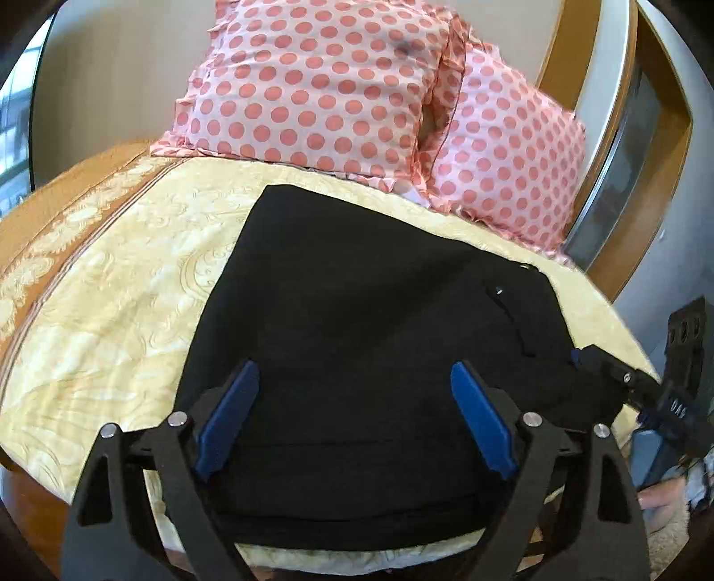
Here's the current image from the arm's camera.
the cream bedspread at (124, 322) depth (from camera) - 0.119 meters.
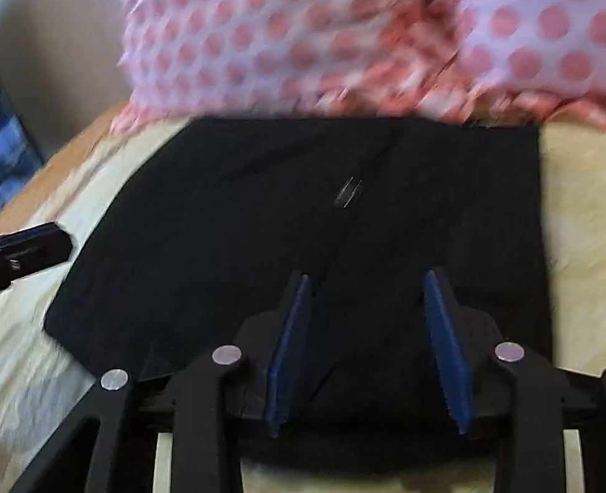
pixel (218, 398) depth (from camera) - 0.071 meters.
